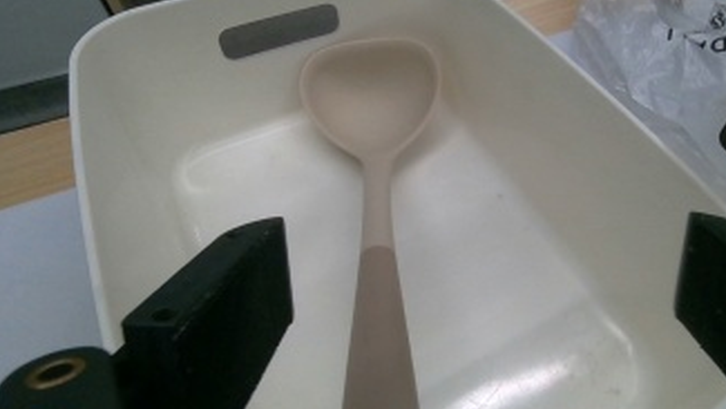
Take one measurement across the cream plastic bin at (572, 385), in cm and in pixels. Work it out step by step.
Actual size ≈ 21.9 cm
Opposite edges: (86, 236), (720, 205)
Apparent size = √((720 - 86)² + (236 - 205)²) = 635 px
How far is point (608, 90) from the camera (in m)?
0.354
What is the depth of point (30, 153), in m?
0.323
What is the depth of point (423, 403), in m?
0.219
